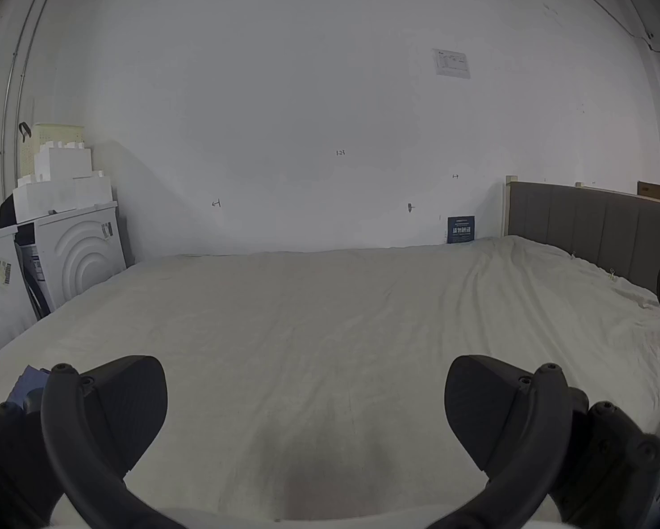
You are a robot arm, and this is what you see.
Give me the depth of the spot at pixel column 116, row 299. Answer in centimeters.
66.7cm

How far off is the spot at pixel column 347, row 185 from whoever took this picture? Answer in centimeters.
118.7cm

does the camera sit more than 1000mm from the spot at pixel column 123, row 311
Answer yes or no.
No

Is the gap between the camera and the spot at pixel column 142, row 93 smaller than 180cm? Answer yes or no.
Yes

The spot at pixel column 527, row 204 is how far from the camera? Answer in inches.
39.4in

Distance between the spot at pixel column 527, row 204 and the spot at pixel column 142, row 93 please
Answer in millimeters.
2149mm

